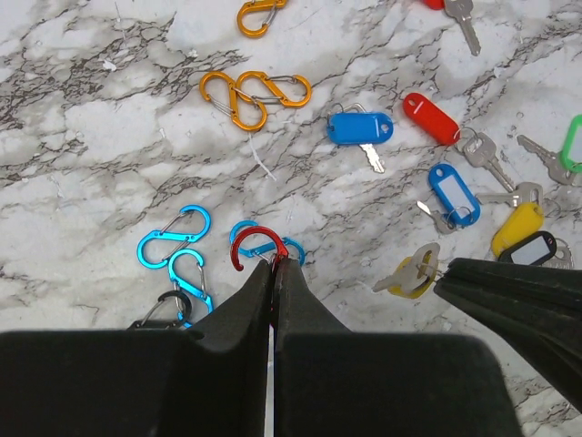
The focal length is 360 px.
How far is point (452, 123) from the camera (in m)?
0.255
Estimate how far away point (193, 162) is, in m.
0.236
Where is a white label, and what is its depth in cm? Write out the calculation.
Pixel: (449, 186)
Edge pixels: (445, 179), (468, 215)
Size in pixels = √((468 - 445)² + (215 - 179)²) = 43 px
Actual size ≈ 3.0 cm
Depth = focal length · actual size / size in pixels = 360 · 3.0 / 43 = 25.1 cm
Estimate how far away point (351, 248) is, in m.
0.244
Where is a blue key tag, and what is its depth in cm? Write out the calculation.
Pixel: (459, 202)
Edge pixels: (439, 164), (469, 225)
Size in pixels = √((469 - 439)² + (225 - 164)²) = 68 px
Actual size ≈ 4.8 cm
Depth = focal length · actual size / size in pixels = 360 · 4.8 / 68 = 25.4 cm
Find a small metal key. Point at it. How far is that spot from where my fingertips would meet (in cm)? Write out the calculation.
Where the fingertips would meet: pixel (277, 267), depth ≈ 14.9 cm
Small metal key: pixel (482, 155), depth ≈ 26.0 cm
Ahead = object depth - fingertip depth = 26.0 - 14.9 = 11.1 cm
Right of the fingertips ≈ 14.5 cm
Down from the fingertips ≈ -6.9 cm
Total distance = √(ahead² + right² + down²) = √(11.1² + 14.5² + (-6.9)²) = 19.5 cm
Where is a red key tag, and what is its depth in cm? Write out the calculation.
Pixel: (421, 109)
Edge pixels: (406, 97), (457, 140)
Size in pixels = √((457 - 406)² + (140 - 97)²) = 67 px
Actual size ≈ 4.7 cm
Depth = focal length · actual size / size in pixels = 360 · 4.7 / 67 = 25.3 cm
